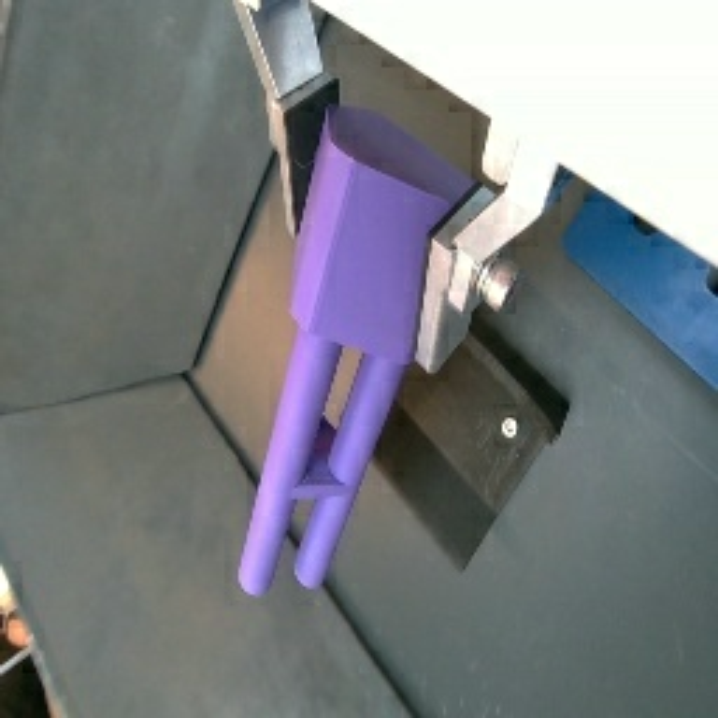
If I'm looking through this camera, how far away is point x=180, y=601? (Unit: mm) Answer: 385
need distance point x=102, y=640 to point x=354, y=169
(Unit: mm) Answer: 406
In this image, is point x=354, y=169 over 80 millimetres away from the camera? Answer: Yes.
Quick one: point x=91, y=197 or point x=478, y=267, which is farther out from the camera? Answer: point x=91, y=197
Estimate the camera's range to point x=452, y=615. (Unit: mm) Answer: 339
